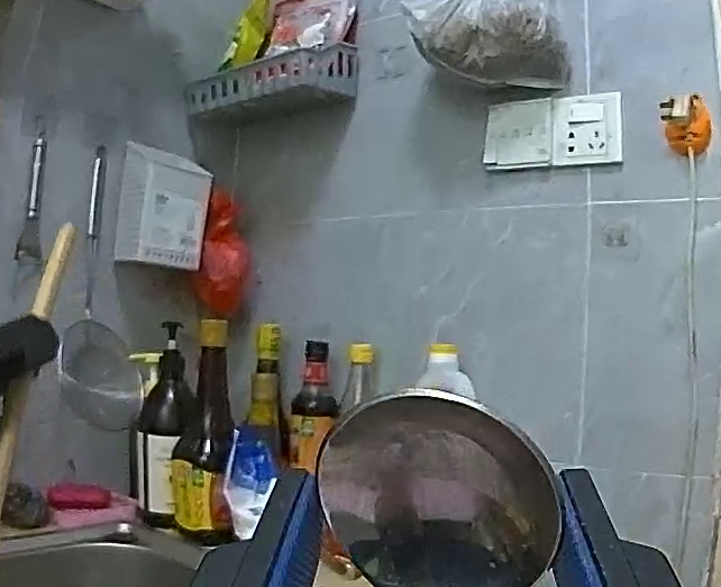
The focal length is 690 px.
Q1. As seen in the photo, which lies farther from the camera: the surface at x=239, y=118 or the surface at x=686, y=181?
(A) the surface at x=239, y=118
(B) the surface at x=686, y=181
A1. A

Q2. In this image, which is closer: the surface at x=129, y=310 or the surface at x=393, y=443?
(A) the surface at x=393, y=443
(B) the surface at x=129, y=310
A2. A

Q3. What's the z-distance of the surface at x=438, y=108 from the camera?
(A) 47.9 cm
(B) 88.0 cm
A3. B

